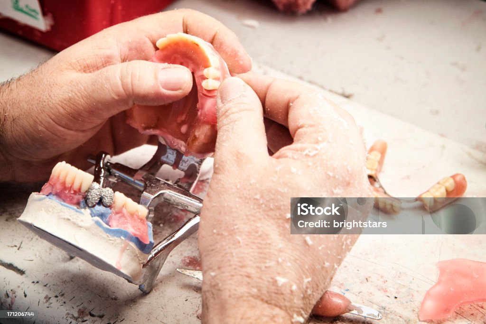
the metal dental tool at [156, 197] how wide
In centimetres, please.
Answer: I'd estimate 5.2 centimetres.
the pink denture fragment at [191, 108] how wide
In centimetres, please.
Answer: I'd estimate 5.9 centimetres.
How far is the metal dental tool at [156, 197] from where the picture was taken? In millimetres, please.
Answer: Its depth is about 368 millimetres.
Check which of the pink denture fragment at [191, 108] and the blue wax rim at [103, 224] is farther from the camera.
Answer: The pink denture fragment, by depth.
